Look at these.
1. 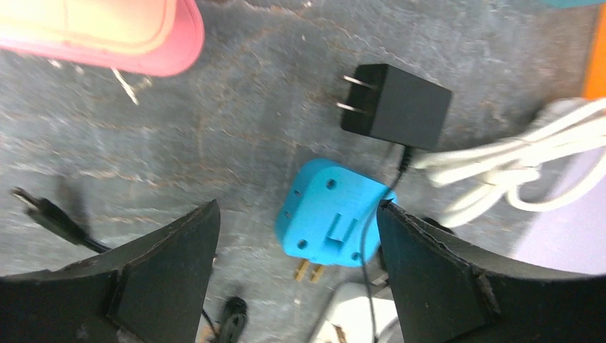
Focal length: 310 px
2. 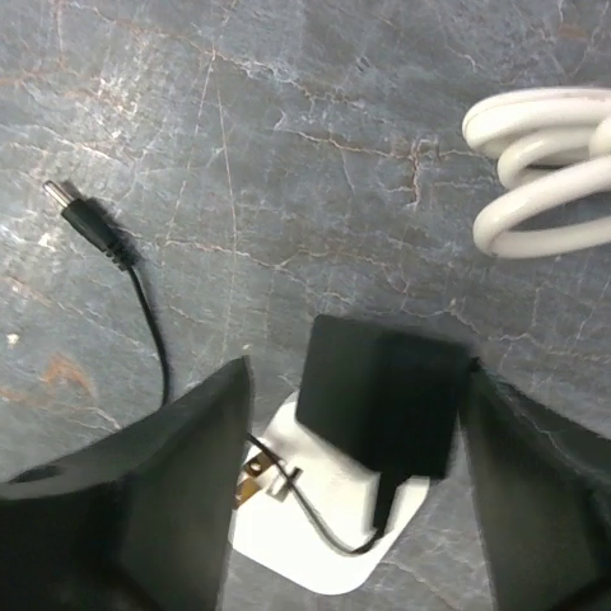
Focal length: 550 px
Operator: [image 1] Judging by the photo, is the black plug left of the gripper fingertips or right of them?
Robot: right
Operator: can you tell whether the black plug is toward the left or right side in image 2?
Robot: left
